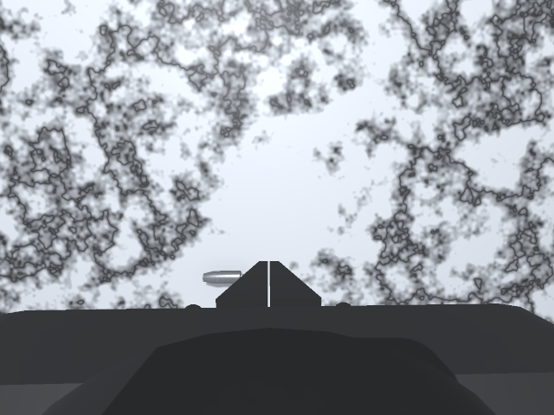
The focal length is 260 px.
Q1. 9 centimetres: is the plug seen at (222, 277) farther than that from the camera? Write 1 for yes and 0 for no.
A1. 1

Q2. In terms of distance to the camera, which is greater: the surface at (542, 101) or the surface at (226, 368)? Reply in plain English.
A2. The surface at (542, 101), I'd say.

Q3. What's the distance from my viewpoint to the surface at (125, 118)? Reply in plain English.
A3. Somewhere near 17.9 centimetres.

